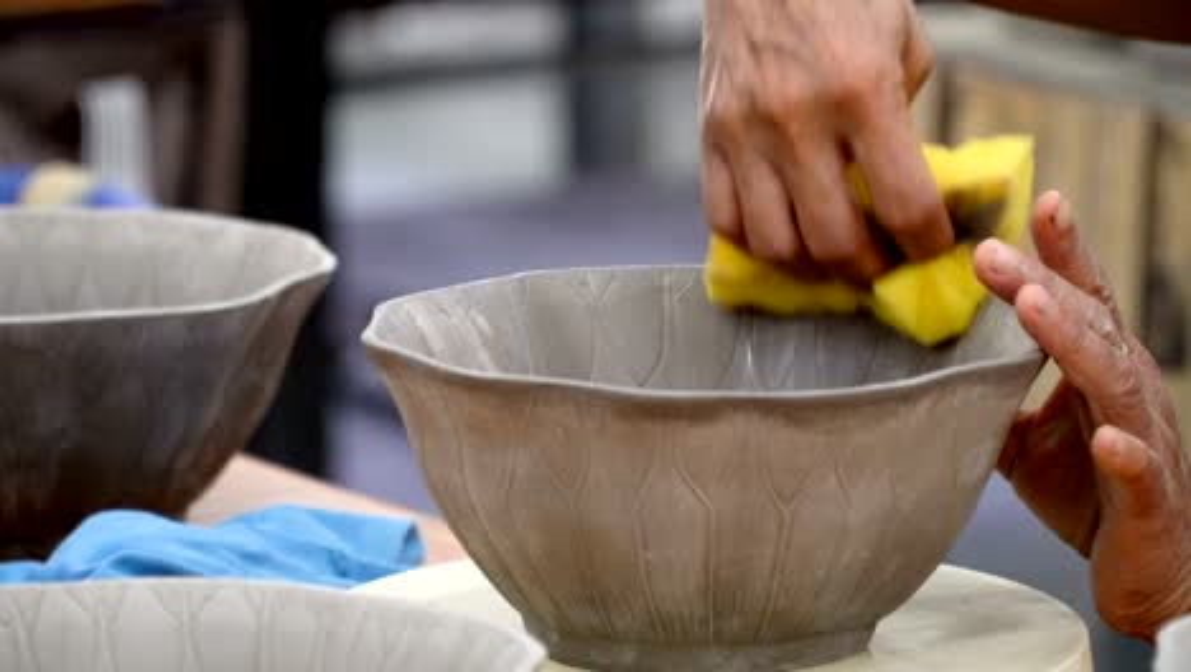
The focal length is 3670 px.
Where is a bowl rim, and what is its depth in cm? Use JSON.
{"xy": [642, 393], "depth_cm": 118.8}
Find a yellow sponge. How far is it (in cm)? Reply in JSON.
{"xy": [907, 286], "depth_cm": 132.6}
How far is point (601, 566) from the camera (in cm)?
123.1
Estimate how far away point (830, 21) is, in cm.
135.5
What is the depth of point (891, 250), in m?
1.356
